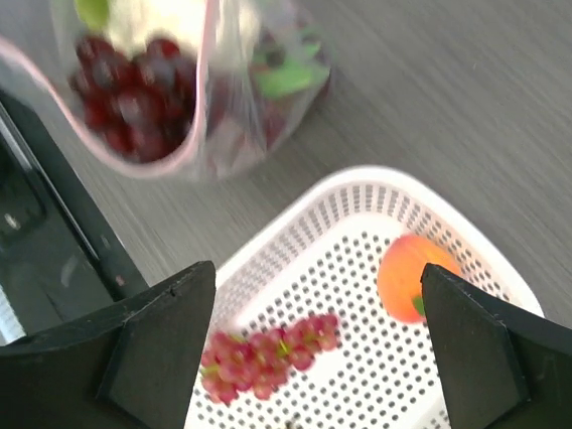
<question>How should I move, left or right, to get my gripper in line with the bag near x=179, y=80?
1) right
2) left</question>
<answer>2</answer>
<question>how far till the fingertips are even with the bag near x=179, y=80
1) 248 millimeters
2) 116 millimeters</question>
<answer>2</answer>
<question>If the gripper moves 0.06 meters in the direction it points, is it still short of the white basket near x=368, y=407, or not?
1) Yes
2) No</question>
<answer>2</answer>
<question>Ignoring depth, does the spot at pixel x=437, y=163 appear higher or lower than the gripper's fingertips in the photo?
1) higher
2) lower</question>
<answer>1</answer>
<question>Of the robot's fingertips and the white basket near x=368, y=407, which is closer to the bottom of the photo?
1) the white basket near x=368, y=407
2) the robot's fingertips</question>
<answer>1</answer>
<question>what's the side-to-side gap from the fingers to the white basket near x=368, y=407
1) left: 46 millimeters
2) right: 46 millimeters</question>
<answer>2</answer>
